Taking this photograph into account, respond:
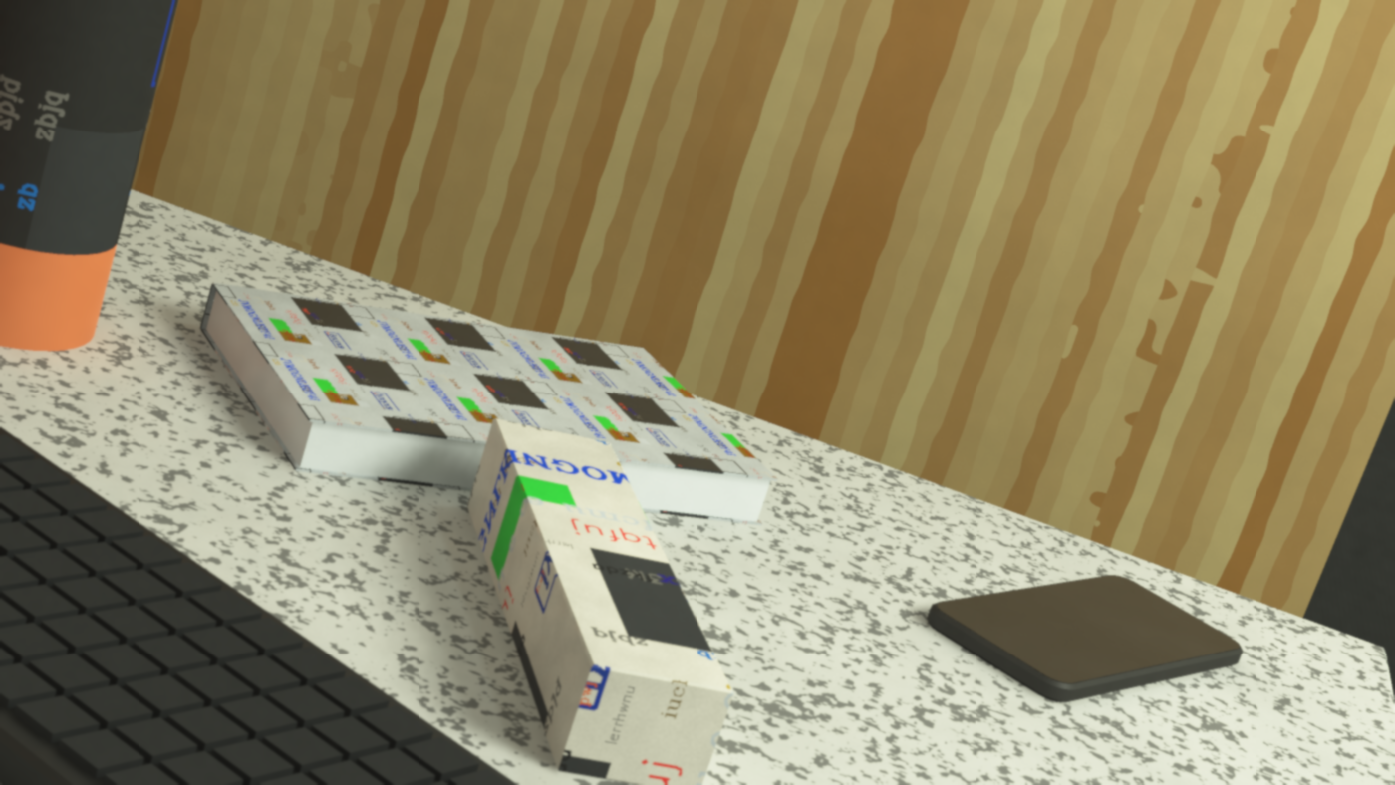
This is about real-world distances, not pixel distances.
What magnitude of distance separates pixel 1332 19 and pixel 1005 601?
0.530m

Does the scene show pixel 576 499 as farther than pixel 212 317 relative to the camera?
No

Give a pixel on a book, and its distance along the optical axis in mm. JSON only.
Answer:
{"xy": [452, 392], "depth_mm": 1025}

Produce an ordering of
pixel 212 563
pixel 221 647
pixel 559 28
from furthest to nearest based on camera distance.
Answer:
pixel 559 28, pixel 212 563, pixel 221 647

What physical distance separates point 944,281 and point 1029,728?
1.925 ft

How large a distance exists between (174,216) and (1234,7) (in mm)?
601

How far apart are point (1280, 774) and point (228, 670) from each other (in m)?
0.427

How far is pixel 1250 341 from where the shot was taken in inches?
57.81

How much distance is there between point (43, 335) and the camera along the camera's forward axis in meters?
0.986

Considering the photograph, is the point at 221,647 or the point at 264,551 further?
the point at 264,551

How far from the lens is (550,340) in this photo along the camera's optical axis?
1129 millimetres

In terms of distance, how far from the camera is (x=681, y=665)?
79.9 centimetres

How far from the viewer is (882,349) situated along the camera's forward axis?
1512 mm

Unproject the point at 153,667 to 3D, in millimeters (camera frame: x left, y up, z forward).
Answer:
(156, -79, 735)

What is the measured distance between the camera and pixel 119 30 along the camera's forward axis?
3.115 feet

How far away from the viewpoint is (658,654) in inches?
31.55

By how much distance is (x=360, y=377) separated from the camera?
3.305 feet

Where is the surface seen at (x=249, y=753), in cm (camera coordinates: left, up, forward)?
(12.3, -9.9, 70.5)
